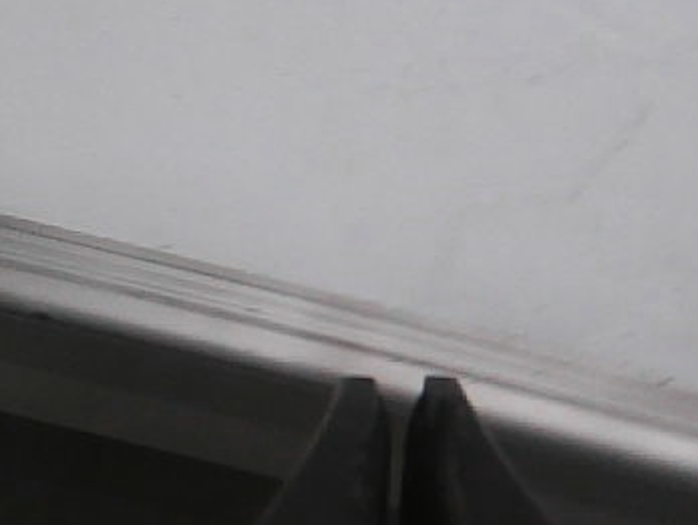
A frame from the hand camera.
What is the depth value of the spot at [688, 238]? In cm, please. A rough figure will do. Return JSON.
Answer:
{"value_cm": 22}
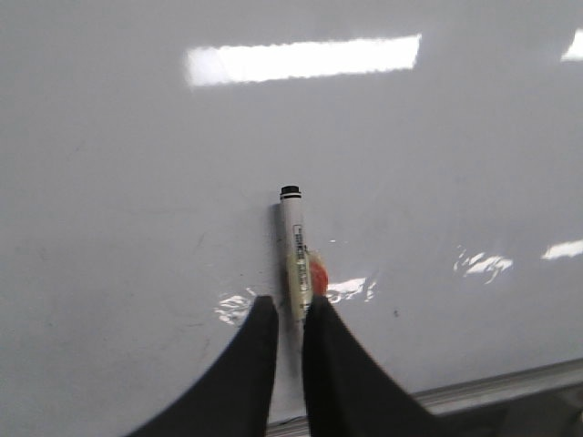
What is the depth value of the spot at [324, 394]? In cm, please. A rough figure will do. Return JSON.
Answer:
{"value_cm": 8}
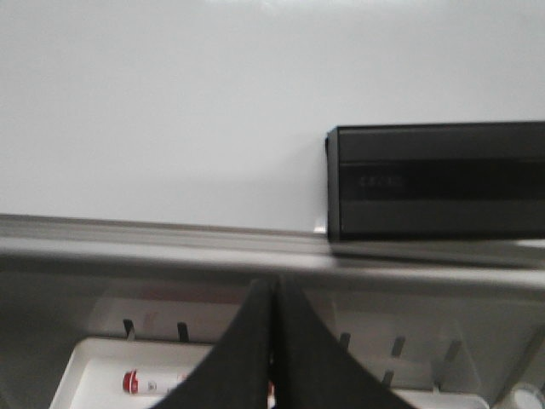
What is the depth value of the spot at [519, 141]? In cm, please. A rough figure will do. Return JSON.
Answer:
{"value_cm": 18}
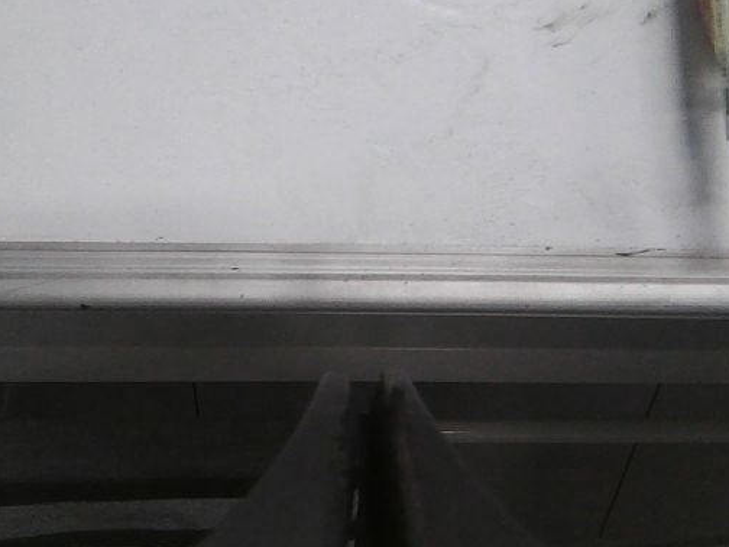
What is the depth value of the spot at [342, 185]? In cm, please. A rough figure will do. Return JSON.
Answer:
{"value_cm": 21}
